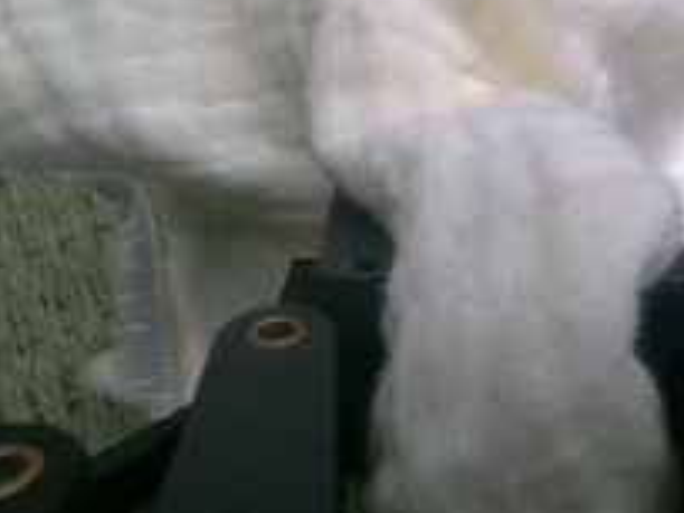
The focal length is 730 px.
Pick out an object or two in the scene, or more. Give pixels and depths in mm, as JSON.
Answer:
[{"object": "white cloth", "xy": [511, 326], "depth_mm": 72}]

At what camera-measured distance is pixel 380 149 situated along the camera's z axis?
9.2 cm

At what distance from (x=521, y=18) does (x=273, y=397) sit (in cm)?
5.7

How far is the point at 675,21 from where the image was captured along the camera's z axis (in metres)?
0.096

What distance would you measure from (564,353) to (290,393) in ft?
0.087

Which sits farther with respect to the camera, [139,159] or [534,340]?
[139,159]

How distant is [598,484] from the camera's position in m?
0.068

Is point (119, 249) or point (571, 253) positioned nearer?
point (571, 253)

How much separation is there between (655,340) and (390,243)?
0.033 metres

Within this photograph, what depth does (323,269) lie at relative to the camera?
8.4cm

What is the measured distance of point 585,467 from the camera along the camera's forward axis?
68 millimetres

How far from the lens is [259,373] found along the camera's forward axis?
72 millimetres

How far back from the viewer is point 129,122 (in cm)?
11.3

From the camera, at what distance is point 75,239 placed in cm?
22.3

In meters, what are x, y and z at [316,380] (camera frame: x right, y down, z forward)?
(-0.002, 0.012, 0.071)

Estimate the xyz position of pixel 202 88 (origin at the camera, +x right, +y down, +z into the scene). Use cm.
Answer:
(-2.1, -2.6, 11.4)

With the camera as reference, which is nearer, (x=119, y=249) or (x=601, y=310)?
(x=601, y=310)
